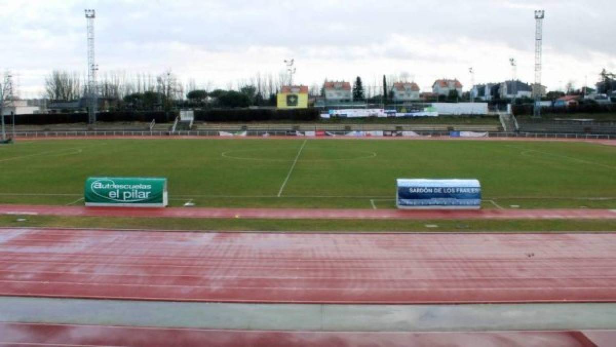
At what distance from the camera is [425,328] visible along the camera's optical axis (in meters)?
11.0

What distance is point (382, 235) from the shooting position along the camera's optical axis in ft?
59.6

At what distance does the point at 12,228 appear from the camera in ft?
62.1

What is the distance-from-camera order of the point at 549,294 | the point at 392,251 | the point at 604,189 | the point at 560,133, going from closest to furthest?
1. the point at 549,294
2. the point at 392,251
3. the point at 604,189
4. the point at 560,133

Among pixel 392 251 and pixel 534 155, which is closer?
pixel 392 251

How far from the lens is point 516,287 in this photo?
13.2 meters

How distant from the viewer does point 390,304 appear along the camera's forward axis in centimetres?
1227

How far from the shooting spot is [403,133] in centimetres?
7681

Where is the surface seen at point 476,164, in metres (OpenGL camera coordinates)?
(11.97, 0.64, -38.47)

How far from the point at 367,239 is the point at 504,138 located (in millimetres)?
57908

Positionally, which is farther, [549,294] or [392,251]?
[392,251]

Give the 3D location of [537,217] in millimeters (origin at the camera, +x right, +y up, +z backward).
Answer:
(8933, -1711, -21125)

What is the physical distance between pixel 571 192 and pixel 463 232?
38.9ft

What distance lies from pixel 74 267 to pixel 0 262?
2.26m

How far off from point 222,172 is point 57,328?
22963 mm

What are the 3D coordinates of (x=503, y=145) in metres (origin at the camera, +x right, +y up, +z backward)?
(20.76, 3.02, -57.47)

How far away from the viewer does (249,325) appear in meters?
11.1

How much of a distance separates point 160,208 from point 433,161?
2327 cm

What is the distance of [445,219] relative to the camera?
2077 centimetres

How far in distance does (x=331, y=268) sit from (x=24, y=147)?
48.5 metres

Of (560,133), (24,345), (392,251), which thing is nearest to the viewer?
(24,345)

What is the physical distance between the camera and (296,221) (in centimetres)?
2031

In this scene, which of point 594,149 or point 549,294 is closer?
point 549,294
